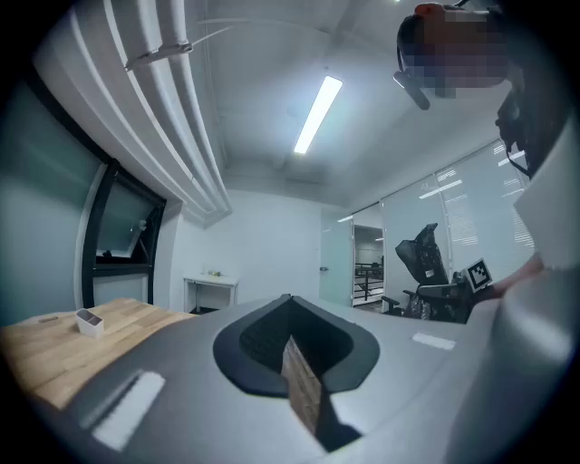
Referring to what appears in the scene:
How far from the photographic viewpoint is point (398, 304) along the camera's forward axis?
1.215 m

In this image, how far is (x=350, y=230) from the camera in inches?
126.09

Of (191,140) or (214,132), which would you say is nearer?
(191,140)

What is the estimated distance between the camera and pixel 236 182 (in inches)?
114.34

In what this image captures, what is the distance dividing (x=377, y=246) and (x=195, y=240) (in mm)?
4485

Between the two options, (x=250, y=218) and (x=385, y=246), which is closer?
(x=385, y=246)

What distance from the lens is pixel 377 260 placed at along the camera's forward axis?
343.4 cm

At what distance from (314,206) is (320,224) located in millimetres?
456

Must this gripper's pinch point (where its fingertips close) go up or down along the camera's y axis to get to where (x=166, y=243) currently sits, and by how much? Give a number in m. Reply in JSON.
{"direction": "down", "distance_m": 0.126}

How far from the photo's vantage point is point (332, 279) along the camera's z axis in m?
2.845

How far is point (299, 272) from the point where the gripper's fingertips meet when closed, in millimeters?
2776

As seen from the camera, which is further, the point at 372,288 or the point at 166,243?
the point at 372,288

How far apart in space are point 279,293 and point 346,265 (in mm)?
1647

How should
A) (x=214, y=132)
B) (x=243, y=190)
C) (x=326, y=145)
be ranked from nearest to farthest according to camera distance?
(x=214, y=132) → (x=326, y=145) → (x=243, y=190)

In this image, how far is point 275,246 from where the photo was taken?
2.759 metres

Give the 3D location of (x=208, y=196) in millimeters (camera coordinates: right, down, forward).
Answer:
(-1276, -535, 1986)

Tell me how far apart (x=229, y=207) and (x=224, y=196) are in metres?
0.579

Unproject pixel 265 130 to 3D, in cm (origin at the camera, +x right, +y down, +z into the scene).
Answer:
(-42.2, -181.2, 214.7)

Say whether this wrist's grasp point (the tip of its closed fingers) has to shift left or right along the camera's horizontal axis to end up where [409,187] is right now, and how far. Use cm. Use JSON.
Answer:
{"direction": "right", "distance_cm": 190.3}

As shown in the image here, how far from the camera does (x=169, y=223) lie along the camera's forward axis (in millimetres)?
1460

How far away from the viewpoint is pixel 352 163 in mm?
2814

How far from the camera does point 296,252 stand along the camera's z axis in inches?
111.20

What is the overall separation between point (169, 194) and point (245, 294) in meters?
2.117

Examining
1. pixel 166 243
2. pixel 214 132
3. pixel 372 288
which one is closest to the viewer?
pixel 166 243

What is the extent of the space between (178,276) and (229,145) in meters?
2.648

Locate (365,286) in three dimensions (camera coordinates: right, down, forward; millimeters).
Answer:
(2089, 1557, 3244)

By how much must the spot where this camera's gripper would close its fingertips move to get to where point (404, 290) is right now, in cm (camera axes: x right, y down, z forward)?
(172.2, 85.8, 145.8)
